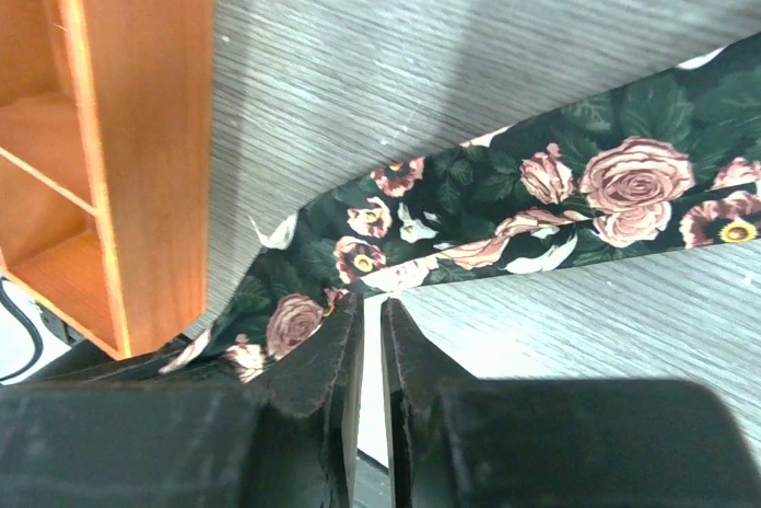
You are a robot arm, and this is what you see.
The lateral correction needed for the fabric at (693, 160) is to the right.
Along the camera's viewing axis, the fabric is 104 millimeters out.
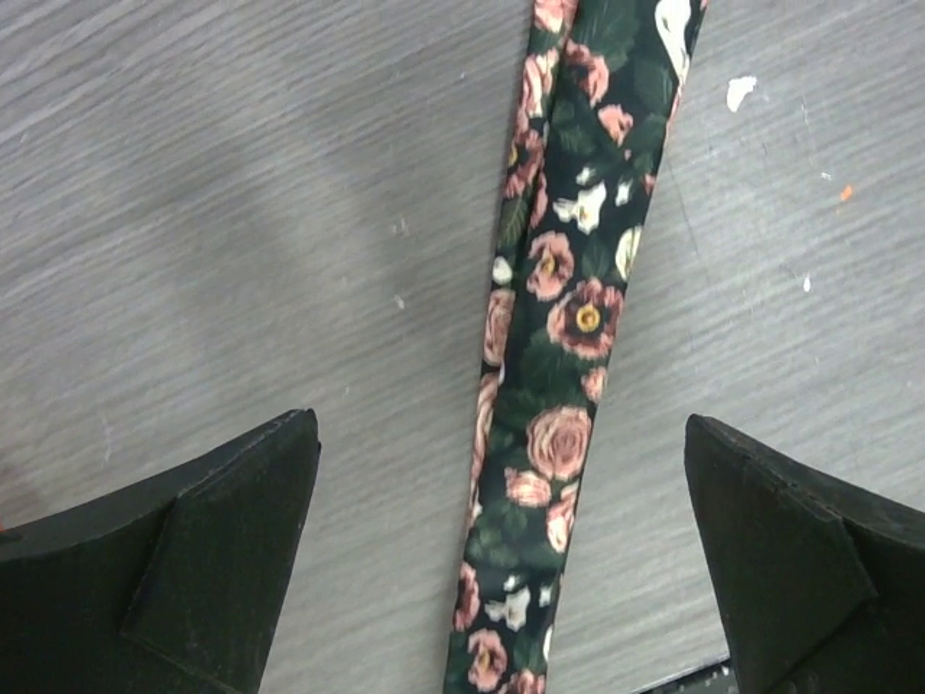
The lateral correction needed for the fabric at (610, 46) is to the right.
Along the camera's viewing axis, the fabric is 162 millimeters out.
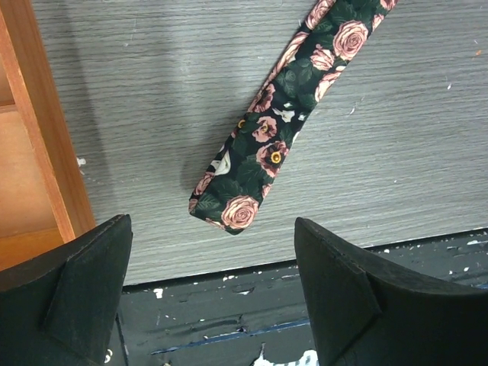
The lateral correction needed for the fabric at (341, 22) is to the right.
Along the camera's viewing axis, the fabric at (341, 22) is 200 millimeters out.
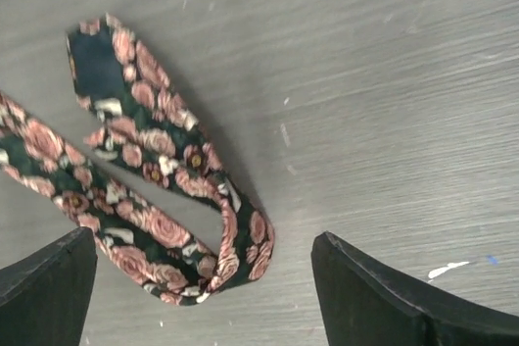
The lateral correction needed for the fabric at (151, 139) is to the left.
Along the camera's viewing axis, the fabric is 338 millimeters out.
